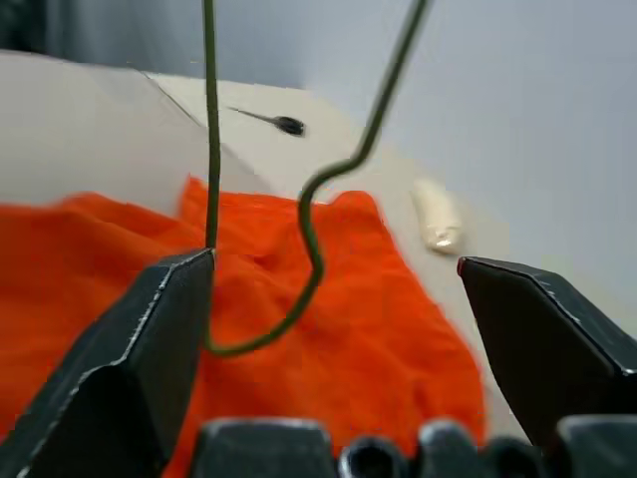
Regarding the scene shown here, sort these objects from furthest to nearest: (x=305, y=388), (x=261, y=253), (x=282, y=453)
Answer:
(x=261, y=253) → (x=305, y=388) → (x=282, y=453)

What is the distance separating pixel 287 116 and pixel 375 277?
42.3cm

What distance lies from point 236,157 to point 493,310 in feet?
1.515

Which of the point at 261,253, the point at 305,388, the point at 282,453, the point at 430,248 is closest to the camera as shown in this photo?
the point at 282,453

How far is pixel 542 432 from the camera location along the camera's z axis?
7.0cm

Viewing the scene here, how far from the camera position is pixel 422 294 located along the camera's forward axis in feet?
1.185

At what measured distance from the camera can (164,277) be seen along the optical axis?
7.2 cm

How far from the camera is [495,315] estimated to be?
86 millimetres

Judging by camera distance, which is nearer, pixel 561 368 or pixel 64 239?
pixel 561 368

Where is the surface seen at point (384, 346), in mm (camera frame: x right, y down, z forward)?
(49, 80, 292)

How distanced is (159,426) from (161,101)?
1.960 feet

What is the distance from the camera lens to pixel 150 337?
0.200ft

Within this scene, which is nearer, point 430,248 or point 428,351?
point 428,351

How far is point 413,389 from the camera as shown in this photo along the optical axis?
264 mm

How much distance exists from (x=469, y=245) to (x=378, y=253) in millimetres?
191

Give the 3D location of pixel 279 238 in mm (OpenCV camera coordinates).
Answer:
(-35, -1, 353)

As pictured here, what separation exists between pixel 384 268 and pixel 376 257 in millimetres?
17

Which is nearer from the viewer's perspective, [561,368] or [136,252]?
[561,368]

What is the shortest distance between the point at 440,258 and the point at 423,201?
11.5cm

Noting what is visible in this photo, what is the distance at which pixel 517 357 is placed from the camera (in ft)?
0.256

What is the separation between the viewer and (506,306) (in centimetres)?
8.2

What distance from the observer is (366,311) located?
31.9 centimetres

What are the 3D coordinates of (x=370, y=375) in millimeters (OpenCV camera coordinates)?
(35, 91, 263)
